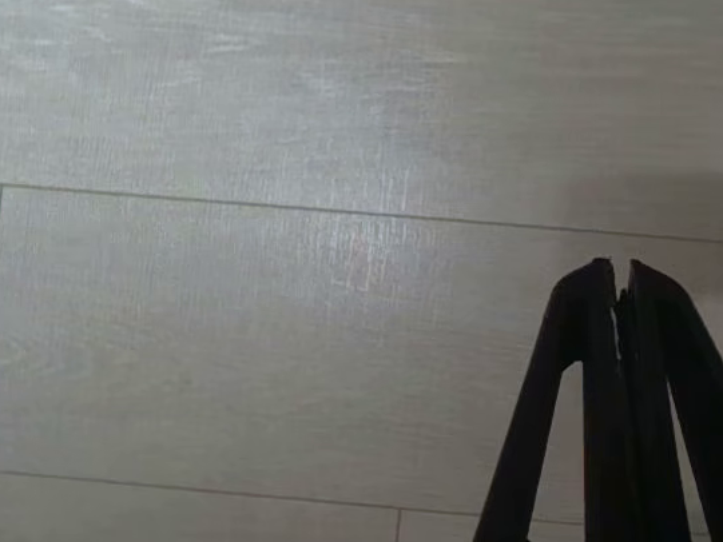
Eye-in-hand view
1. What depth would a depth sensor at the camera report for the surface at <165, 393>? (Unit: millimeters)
628
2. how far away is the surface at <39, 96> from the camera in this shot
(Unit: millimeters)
668
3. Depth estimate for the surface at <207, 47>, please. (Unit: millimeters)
645
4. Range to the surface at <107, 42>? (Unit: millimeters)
661
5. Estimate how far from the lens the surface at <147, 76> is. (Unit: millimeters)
653
